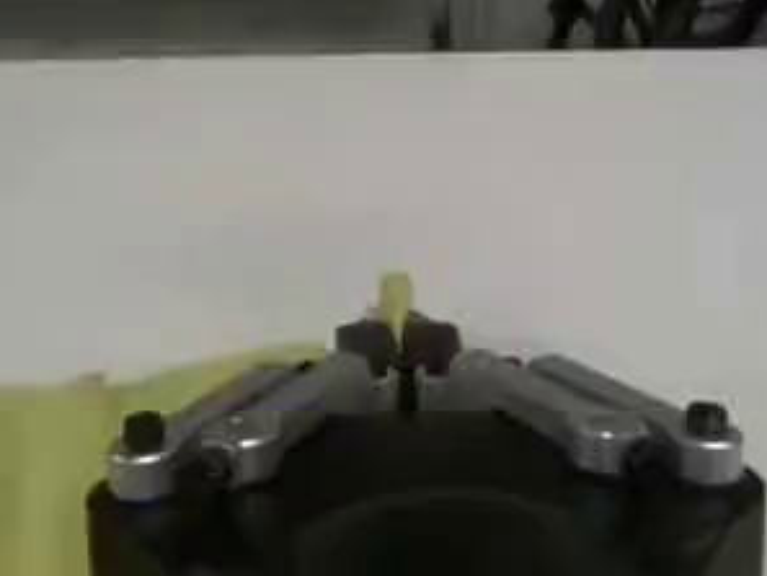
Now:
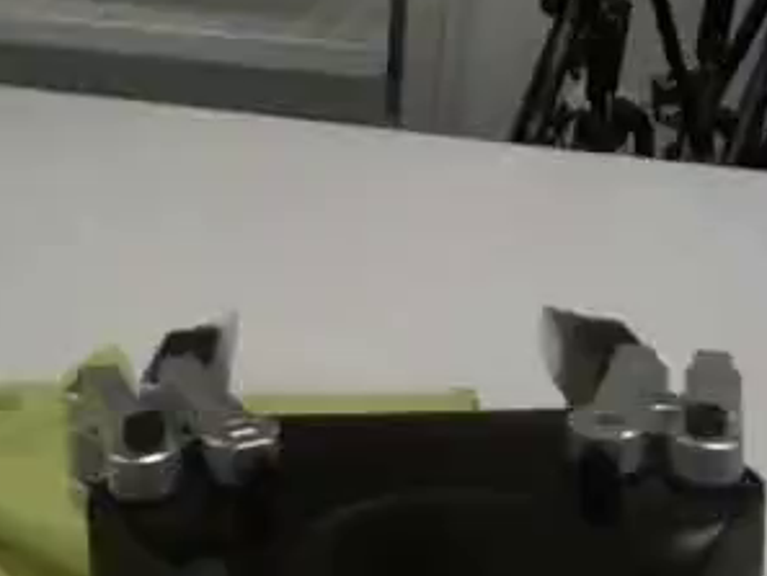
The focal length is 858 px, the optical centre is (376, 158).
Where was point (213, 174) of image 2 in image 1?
[216, 197]
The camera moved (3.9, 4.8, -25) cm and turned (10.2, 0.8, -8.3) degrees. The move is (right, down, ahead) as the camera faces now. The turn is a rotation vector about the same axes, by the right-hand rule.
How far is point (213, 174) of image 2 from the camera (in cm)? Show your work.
Same point in image 1: (216, 197)
Lens distortion: small
Without the rotation = (216, 197) rotated by (-10.2, -0.8, 8.3) degrees = (185, 327)
Parallax in y = 327 - 174 = 153 px
Pixels from centre = 327 - 158 = 169 px
Depth = (focal length · move down - pixels from centre · move ahead) / parallax = (858 · 4.8 - 169 · (-25)) / 153 = (4118.4 - (-4225)) / 153 = 8343.4 / 153 = 54.5 cm
